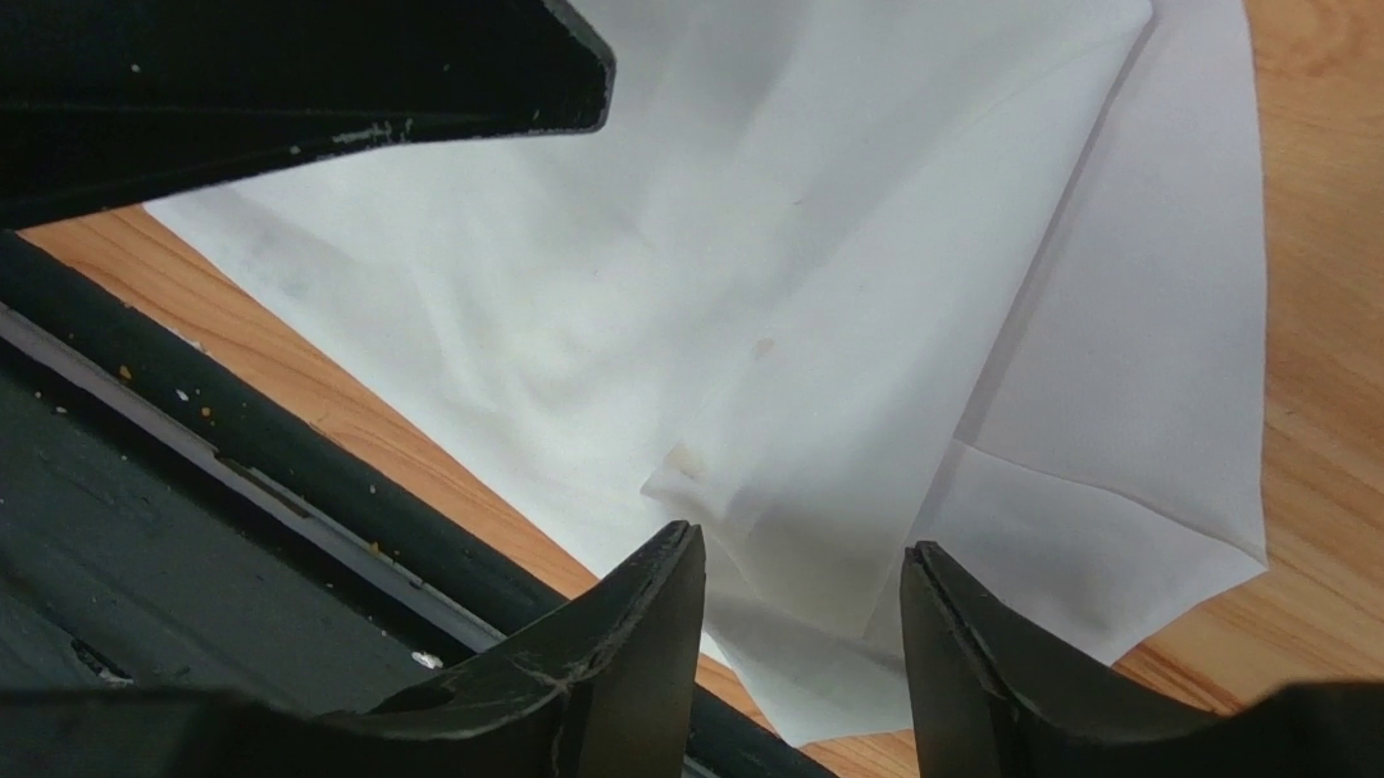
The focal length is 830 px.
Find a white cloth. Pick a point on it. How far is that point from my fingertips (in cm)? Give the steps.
Where the fingertips would meet: at (800, 553), depth ≈ 14.9 cm
White cloth: at (777, 315), depth ≈ 15.7 cm
Forward = object depth − fingertip depth = 15.7 − 14.9 = 0.8 cm
Right of the fingertips ≈ -0.4 cm
Down from the fingertips ≈ -4.4 cm
Straight-line distance = √(forward² + right² + down²) = √(0.8² + (-0.4)² + (-4.4)²) = 4.5 cm
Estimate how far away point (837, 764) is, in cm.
18.8
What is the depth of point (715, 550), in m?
0.173
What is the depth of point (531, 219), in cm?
16.2
